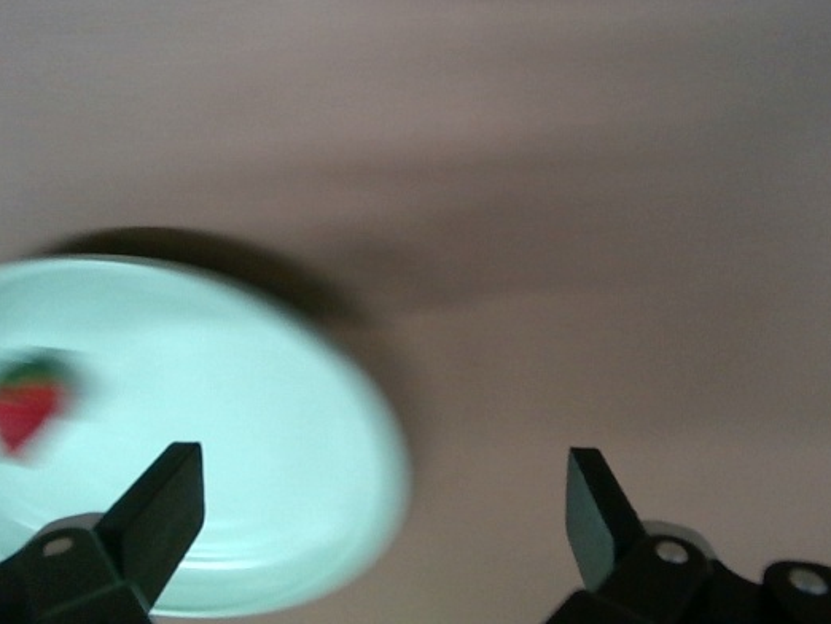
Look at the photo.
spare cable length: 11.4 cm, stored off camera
Input: How far am I from the plate near (253, 409), measured at the fingertips (m)? Return JSON.
Output: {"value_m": 0.11}
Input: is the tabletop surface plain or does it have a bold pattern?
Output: plain, no bold pattern
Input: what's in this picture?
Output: A blurry wrist-camera view of a pale mint plate with a red and green strawberry-like item on it, with two black gripper fingers at the bottom.
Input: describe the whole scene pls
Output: A pale mint-green plate sits at the left on a plain greyish-beige surface, partly cut off by the frame, with a small red item with a green top on it. Two black gripper fingers come in from the bottom corners, open and apart. The right side of the surface is empty, and the image is somewhat blurred.
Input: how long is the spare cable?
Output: The spare cable is 11.4 cm long.
